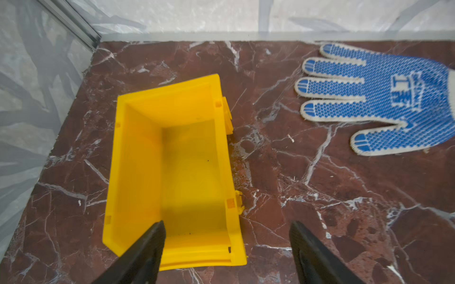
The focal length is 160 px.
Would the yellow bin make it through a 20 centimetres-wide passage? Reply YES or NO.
YES
